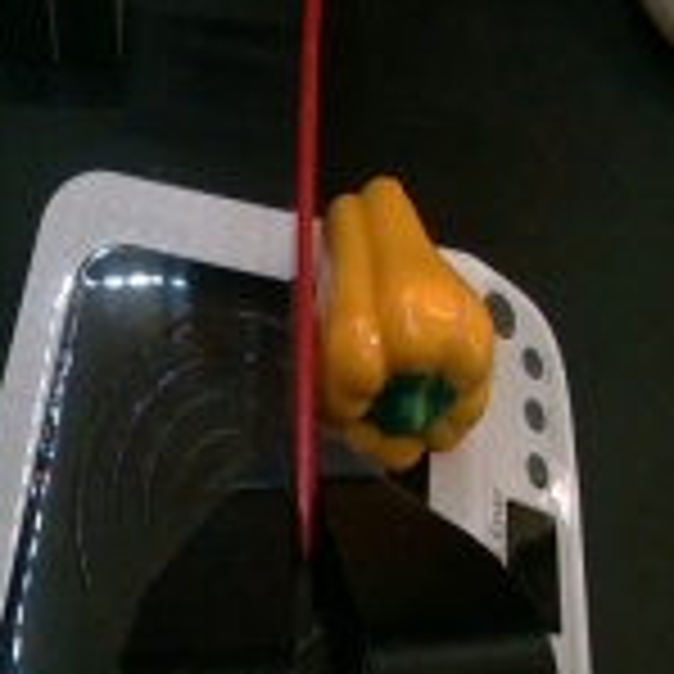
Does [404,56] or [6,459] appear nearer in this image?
[6,459]

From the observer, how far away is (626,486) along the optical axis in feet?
0.90

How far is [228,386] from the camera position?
0.23 m

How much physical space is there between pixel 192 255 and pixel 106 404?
4.8cm

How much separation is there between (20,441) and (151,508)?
4.1 cm

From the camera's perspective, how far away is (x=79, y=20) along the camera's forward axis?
28.3cm

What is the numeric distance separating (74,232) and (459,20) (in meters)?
0.21

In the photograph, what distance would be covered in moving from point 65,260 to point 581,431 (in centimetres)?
19.4

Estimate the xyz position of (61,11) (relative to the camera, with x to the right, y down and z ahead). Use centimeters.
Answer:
(-11.2, -9.9, 28.0)

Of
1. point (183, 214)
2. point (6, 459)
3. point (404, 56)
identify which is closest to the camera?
point (6, 459)

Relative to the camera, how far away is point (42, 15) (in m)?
0.28

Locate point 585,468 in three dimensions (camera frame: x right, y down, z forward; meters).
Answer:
(0.092, 0.037, 0.273)

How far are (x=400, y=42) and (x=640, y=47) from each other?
0.419 feet

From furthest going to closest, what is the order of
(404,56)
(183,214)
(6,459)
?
(404,56) → (183,214) → (6,459)

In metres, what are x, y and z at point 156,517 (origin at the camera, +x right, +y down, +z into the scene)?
(-0.055, 0.041, 0.210)

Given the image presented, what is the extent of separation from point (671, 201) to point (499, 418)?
0.15 meters

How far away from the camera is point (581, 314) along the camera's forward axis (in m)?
0.30

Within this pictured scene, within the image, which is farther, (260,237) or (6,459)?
(260,237)

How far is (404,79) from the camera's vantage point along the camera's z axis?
0.33 metres

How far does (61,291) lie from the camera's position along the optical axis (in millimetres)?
221

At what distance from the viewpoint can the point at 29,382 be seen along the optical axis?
8.21 inches

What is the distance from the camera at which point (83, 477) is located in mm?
208

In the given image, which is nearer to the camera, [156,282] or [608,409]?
[156,282]
